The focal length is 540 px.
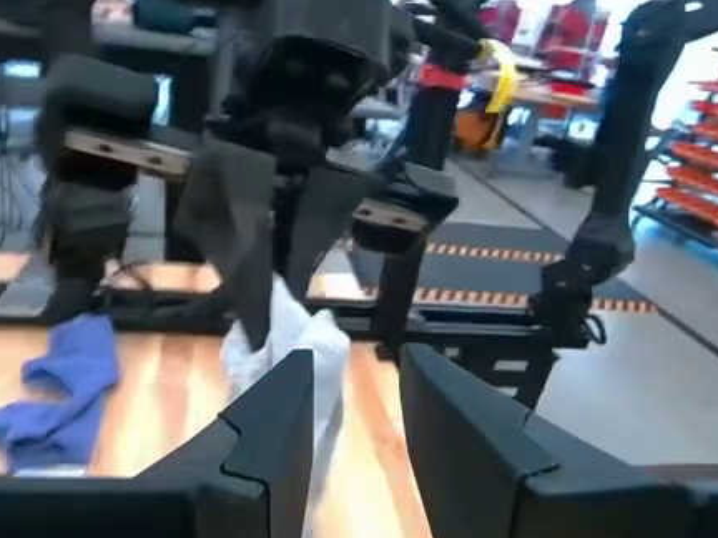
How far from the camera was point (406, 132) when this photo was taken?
0.58 metres

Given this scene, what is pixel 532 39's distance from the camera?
15.373ft

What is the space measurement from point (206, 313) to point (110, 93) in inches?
17.38

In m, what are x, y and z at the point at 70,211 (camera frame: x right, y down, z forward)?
(-0.286, -0.057, 0.511)

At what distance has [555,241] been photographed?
10.641 ft

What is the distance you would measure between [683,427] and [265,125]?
2090 millimetres

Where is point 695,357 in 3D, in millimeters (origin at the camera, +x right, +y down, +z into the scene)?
(1419, 378, 2379)

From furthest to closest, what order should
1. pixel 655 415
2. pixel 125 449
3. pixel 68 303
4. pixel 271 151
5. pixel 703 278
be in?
pixel 703 278
pixel 655 415
pixel 68 303
pixel 125 449
pixel 271 151

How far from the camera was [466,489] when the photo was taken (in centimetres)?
7.6

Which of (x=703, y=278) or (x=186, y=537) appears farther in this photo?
(x=703, y=278)

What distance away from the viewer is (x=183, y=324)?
618mm

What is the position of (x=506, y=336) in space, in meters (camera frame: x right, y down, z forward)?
(0.188, 0.087, 0.712)

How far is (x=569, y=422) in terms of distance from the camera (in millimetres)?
1794

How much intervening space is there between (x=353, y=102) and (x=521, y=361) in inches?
22.59

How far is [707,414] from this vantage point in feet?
6.51

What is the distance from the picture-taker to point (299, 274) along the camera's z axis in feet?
0.74

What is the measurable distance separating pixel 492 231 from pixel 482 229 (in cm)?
5.7

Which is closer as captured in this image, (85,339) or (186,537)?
(186,537)

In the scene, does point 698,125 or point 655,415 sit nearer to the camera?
point 655,415

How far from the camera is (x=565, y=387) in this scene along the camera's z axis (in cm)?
198.0

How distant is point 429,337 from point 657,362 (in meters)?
1.96

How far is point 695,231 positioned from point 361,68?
4098 millimetres

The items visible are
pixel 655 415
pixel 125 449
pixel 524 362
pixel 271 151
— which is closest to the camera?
pixel 271 151
